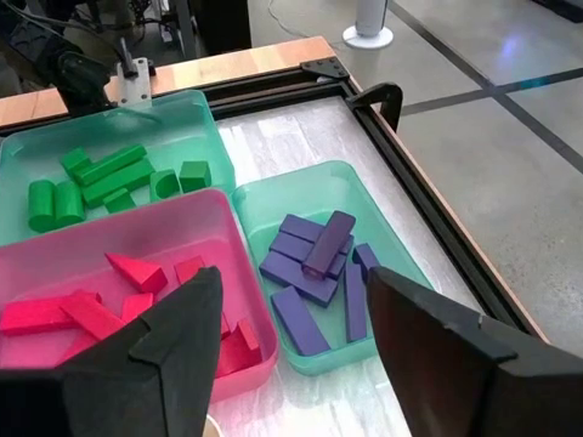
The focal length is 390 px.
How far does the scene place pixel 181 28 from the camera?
1626 millimetres

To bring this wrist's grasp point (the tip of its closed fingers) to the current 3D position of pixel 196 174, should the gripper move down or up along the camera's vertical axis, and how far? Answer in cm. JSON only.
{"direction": "up", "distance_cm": 7.1}

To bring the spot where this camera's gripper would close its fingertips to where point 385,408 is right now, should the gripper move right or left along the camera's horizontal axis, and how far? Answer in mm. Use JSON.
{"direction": "right", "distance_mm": 75}

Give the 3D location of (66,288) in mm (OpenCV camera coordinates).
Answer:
(-233, 72, 388)

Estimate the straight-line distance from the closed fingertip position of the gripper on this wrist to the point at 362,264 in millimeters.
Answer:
284

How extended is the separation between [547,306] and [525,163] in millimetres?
620

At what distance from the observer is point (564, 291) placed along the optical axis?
125.0 cm

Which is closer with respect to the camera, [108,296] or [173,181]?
[108,296]

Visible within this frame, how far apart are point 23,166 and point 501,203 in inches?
57.89

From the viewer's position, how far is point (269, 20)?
2.390 meters

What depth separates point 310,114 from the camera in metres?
0.583

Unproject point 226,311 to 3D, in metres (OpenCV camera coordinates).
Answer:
(-0.063, 0.089, 0.375)

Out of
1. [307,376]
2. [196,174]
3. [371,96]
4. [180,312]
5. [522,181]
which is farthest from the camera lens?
[522,181]

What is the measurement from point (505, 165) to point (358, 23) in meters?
1.103

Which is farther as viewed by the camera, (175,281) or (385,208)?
(385,208)

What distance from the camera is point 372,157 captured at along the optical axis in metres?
0.524

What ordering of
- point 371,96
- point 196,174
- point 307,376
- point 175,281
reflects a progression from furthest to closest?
point 371,96
point 196,174
point 175,281
point 307,376

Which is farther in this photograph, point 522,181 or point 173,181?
point 522,181

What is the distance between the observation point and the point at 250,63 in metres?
0.659

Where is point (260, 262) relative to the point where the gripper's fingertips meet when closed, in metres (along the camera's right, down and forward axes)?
(-0.034, 0.028, 0.308)

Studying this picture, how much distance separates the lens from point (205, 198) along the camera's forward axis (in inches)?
15.20

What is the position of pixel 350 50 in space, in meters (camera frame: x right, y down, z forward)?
(0.310, -0.903, 2.151)

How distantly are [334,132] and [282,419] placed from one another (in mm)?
372

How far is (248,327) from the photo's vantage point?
337mm

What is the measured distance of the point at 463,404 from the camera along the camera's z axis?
0.068m

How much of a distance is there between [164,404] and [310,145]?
0.498 meters
